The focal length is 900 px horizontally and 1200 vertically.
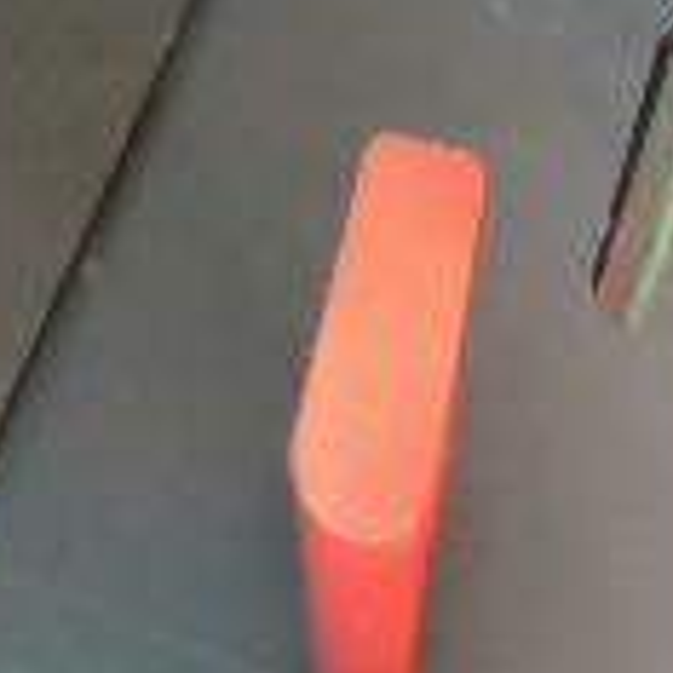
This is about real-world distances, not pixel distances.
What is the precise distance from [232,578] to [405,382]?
10.9 cm

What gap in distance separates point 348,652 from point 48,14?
0.596 feet

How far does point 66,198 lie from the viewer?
0.918ft

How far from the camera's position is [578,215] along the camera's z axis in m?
0.291

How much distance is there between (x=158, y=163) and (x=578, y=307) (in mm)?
142

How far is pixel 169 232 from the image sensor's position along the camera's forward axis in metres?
0.292

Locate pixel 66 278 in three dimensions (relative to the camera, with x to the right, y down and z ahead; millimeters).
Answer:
(-85, -14, 286)

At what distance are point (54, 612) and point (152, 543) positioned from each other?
0.028 m

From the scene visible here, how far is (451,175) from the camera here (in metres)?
0.172

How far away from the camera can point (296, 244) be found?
289mm

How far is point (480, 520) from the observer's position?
25.2 cm

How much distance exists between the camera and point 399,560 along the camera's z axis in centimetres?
15.4

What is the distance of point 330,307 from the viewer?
0.161m

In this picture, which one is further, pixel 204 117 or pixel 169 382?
pixel 204 117

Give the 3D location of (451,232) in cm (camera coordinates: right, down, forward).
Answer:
(2.1, -1.5, 16.7)

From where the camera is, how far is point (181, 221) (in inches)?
11.56

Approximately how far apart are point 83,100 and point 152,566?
0.114 metres

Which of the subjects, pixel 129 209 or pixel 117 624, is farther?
pixel 129 209

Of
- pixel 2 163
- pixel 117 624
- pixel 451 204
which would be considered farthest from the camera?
pixel 2 163

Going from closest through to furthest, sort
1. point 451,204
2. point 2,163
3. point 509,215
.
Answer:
point 451,204 < point 2,163 < point 509,215

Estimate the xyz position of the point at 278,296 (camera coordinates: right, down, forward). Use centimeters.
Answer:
(-1.8, -1.0, 28.2)

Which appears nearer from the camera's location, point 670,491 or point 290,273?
point 670,491

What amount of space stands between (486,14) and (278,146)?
0.089 meters
